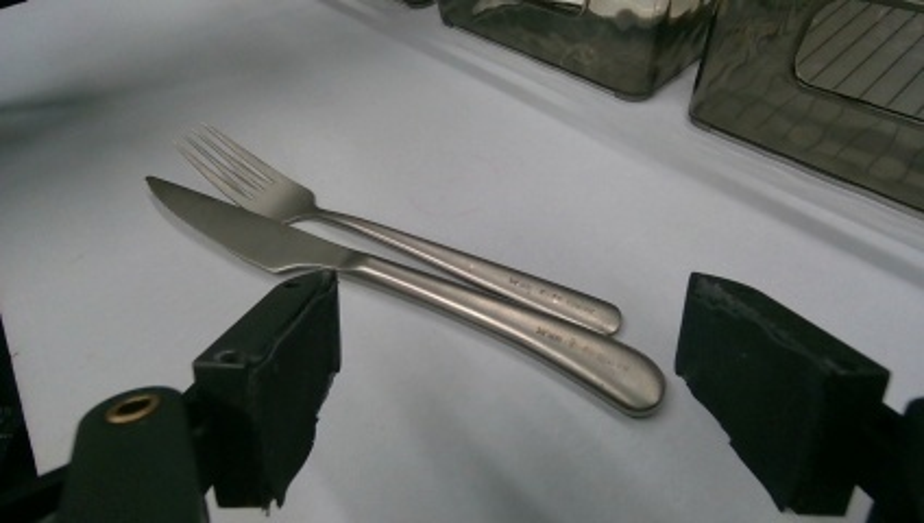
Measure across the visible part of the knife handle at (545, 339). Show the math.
Actual size ≈ 9.9 cm
Opposite edges: (385, 260), (660, 396)
Apparent size = sqrt((660 - 385)^2 + (396 - 260)^2) = 307 px
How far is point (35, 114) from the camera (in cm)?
28.5
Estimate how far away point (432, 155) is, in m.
0.212
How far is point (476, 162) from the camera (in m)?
0.206
